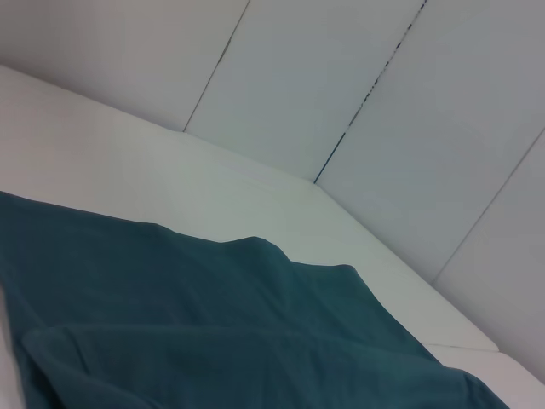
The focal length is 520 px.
how far is it the spot at pixel 180,216 to the spot at pixel 368,82
In cm, please. Use a full sentence.
Answer:
A straight line from the spot at pixel 180,216 to the spot at pixel 368,82 would be 71.3 cm long.
Not the pixel distance, the real one: how far is the spot at pixel 413,159 from the spot at pixel 503,287, in cm? Use a full sentence.
Answer:
The spot at pixel 503,287 lies at a distance from the spot at pixel 413,159 of about 31.8 cm.
Please tell me the depth of the spot at pixel 25,365 as seen from the camera. In cm, please. Use a full sentence.
Answer:
Measured from the camera, the spot at pixel 25,365 is 30.9 cm away.
